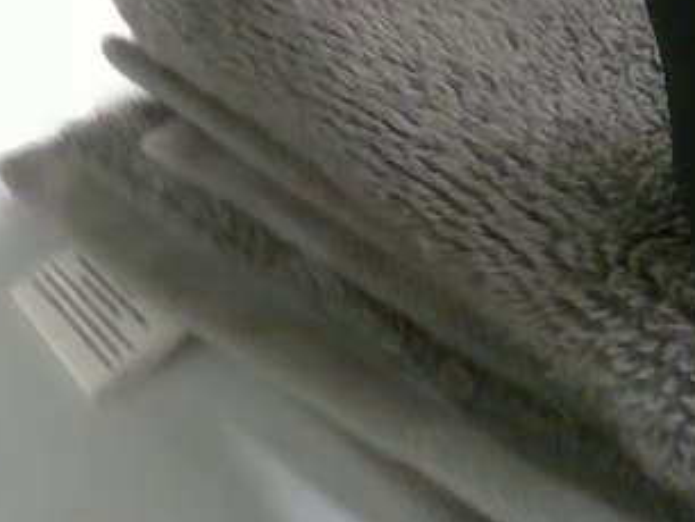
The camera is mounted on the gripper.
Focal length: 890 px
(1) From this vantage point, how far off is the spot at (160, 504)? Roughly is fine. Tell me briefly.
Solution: The z-distance from the camera to the spot at (160, 504) is 27 cm.
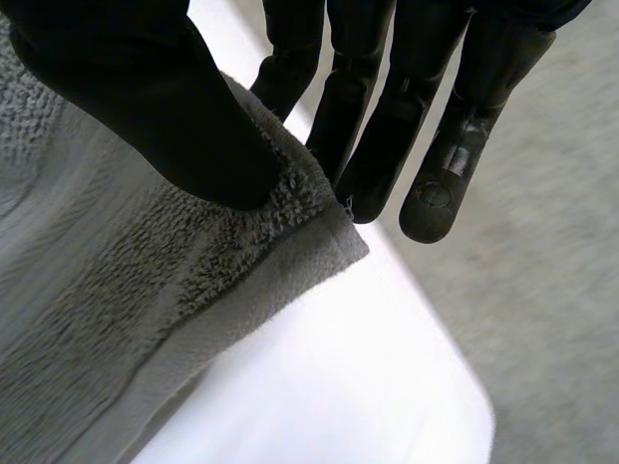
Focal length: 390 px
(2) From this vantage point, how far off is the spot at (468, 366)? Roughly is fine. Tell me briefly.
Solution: The z-distance from the camera to the spot at (468, 366) is 65 cm.
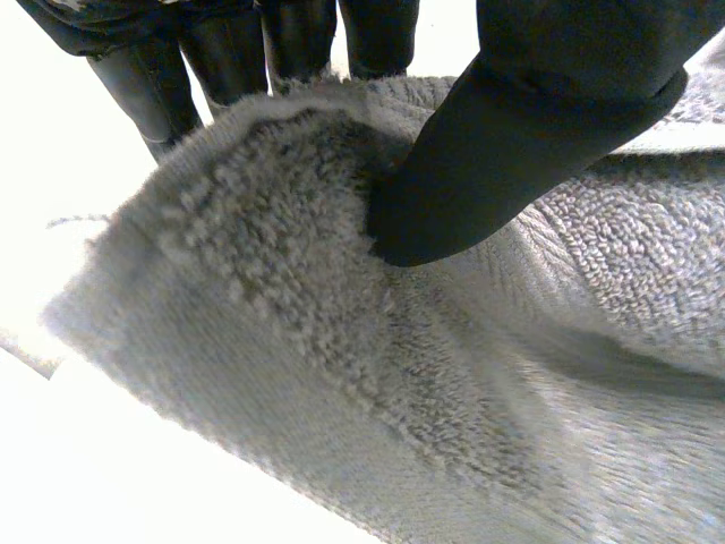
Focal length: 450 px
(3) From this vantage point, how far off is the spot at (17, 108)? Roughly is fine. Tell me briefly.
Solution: The z-distance from the camera to the spot at (17, 108) is 50 cm.
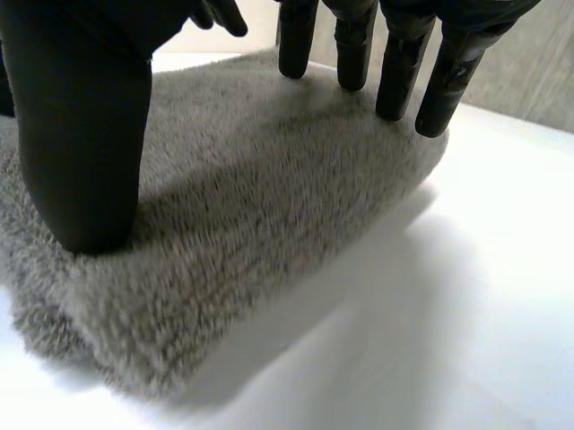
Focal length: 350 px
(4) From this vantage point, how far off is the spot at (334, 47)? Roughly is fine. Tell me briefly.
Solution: The z-distance from the camera to the spot at (334, 47) is 76 cm.
